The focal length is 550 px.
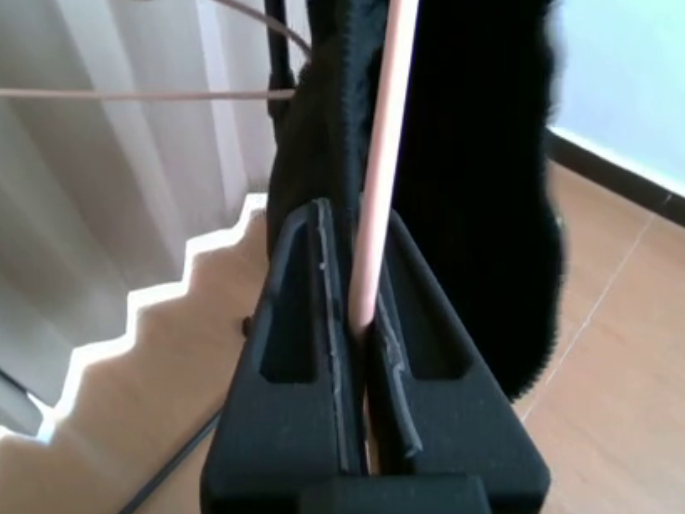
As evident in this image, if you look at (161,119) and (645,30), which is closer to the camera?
(161,119)

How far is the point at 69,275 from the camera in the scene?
104.6 centimetres

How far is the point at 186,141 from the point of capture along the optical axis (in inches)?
41.20

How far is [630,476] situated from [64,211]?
4.044 feet

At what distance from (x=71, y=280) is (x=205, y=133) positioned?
1.319 feet

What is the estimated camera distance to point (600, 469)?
3.859 ft

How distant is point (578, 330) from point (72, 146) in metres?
1.188

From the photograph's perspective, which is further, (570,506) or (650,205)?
(650,205)

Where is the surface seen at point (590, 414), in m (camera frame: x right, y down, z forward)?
(0.538, 0.344, 1.245)

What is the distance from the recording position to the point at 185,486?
1146mm

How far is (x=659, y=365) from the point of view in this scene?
51.41 inches

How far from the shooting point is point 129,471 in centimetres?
117.0

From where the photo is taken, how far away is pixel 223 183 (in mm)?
1214

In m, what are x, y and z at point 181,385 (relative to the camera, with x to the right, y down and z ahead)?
(-0.389, 0.309, 1.290)

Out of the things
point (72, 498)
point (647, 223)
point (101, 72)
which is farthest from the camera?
point (647, 223)

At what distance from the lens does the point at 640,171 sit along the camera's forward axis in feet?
5.106

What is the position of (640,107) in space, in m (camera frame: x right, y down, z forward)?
(0.758, -0.384, 1.441)

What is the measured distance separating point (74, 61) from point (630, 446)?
50.89 inches

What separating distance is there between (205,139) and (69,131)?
28.4 cm

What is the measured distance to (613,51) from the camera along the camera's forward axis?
1.393 meters

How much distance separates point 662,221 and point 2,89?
1597 mm

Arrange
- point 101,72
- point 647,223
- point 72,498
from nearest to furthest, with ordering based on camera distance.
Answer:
point 101,72 < point 72,498 < point 647,223

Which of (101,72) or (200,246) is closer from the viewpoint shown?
(101,72)
